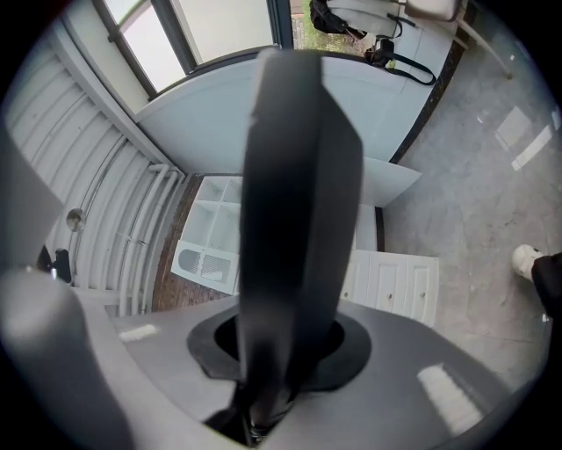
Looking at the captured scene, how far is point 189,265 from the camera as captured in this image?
3.138 ft

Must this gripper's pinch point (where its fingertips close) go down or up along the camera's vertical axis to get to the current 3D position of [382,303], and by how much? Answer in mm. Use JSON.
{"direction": "down", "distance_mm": 292}

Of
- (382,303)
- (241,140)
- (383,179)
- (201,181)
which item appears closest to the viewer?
(382,303)

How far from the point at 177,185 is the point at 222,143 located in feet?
2.733

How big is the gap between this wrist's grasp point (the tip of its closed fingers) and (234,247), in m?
1.200

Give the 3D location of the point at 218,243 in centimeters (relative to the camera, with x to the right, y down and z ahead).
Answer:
(-57.6, 15.2, 114.3)

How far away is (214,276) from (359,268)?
0.954 m

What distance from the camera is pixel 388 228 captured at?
3.593 feet

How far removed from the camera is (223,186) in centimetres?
129.5

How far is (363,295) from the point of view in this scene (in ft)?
1.572

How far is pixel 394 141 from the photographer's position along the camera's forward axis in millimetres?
865

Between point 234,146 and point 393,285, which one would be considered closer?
point 393,285

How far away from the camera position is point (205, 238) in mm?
1201

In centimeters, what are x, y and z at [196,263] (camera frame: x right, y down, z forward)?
(-69.0, 29.9, 95.3)

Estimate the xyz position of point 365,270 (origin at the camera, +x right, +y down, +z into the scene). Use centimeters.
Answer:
(36.9, 19.2, 51.1)

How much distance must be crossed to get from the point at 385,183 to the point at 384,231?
0.501 m

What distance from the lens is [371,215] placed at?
1204mm

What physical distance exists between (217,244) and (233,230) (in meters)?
0.210

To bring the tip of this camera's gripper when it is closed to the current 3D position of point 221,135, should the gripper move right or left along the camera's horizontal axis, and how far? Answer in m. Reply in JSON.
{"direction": "left", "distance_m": 0.559}

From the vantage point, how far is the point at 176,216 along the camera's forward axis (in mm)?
1412

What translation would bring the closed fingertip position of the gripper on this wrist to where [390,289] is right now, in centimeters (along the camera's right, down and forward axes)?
(50.7, 23.8, 37.0)

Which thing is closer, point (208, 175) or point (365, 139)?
point (365, 139)

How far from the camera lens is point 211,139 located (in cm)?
109.1

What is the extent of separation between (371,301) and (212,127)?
5.459ft

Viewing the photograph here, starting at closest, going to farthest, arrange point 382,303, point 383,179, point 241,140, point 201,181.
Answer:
point 382,303
point 383,179
point 241,140
point 201,181

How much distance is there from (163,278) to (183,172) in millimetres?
1397
